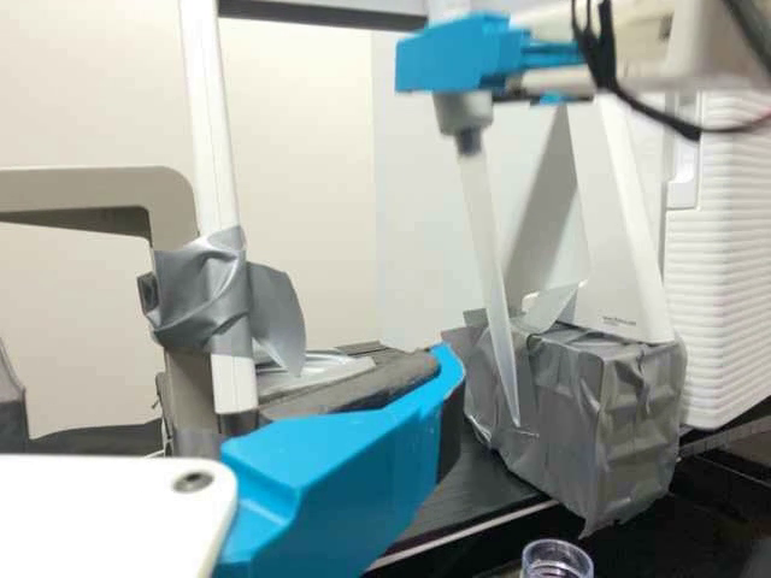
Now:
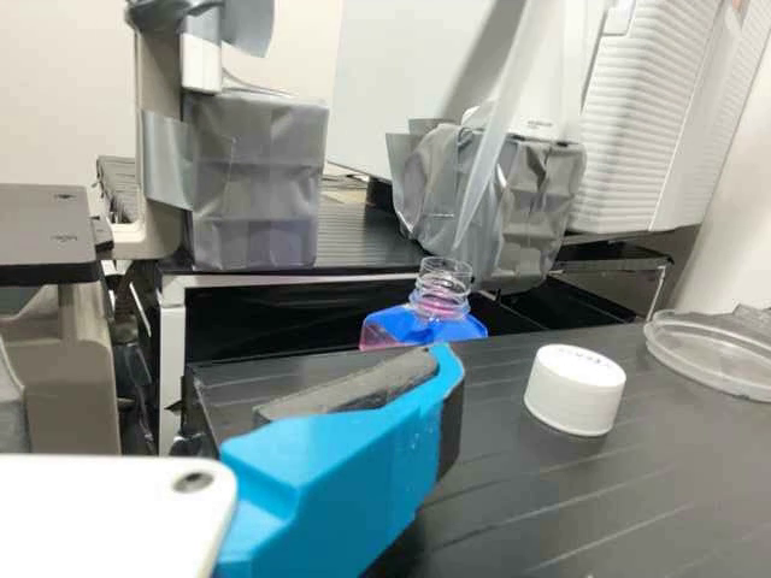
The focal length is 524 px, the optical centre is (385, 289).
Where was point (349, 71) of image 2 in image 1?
[391, 256]
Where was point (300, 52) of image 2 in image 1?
[340, 219]
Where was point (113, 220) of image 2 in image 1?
hidden
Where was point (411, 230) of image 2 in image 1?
[489, 438]
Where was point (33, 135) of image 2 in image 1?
[99, 349]
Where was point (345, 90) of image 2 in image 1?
[389, 275]
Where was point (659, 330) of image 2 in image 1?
out of view
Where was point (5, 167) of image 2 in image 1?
[74, 384]
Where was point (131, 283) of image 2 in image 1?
out of view
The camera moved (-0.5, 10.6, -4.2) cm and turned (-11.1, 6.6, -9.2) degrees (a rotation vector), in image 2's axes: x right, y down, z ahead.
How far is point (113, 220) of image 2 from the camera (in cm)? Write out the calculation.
Same point in image 1: hidden, so can't triangulate
Estimated depth: about 56.0 cm
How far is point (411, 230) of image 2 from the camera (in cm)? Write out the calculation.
Same point in image 1: (489, 438)
Lens distortion: small
Without the rotation = (489, 438) rotated by (11.1, -6.6, 9.2) degrees = (409, 341)
Parallax in y = 341 - 230 = 111 px
Pixels from centre = 341 - 289 = 52 px
Depth = (focal length * move down - pixels from centre * move ahead) / parallax = (524 * 10.6 - 52 * (-4.2)) / 111 = (5554.4 - (-218.4)) / 111 = 5772.8 / 111 = 52.0 cm
